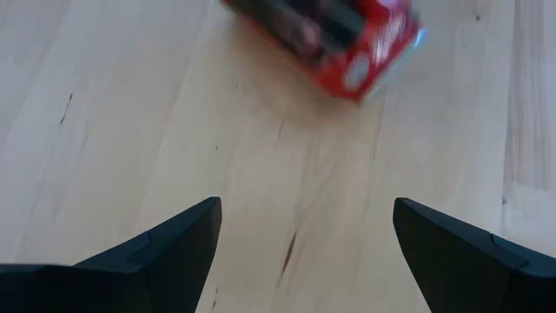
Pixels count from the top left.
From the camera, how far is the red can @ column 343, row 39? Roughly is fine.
About 15cm.
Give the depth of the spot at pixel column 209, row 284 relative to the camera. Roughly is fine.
I'd say 17cm.
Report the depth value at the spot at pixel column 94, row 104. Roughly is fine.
Estimated at 18cm.
